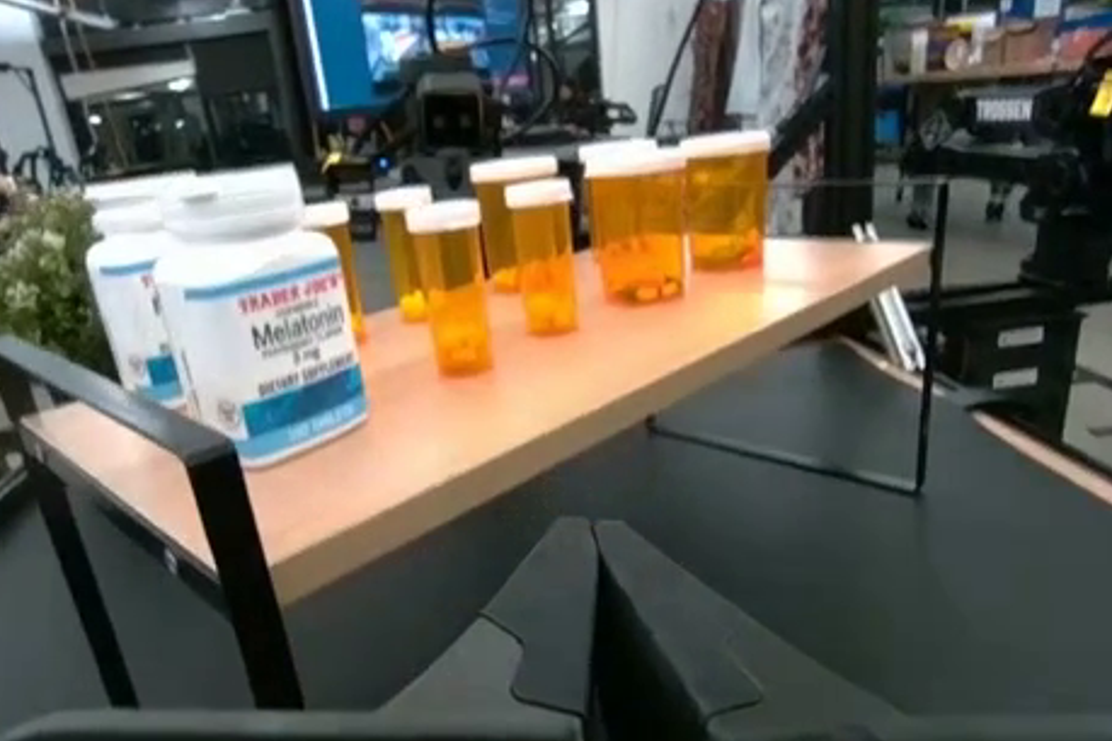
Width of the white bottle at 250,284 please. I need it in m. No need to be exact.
approx. 0.05 metres

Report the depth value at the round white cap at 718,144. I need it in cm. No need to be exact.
approx. 40 centimetres

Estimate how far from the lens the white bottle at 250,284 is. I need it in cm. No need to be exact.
approx. 22 centimetres

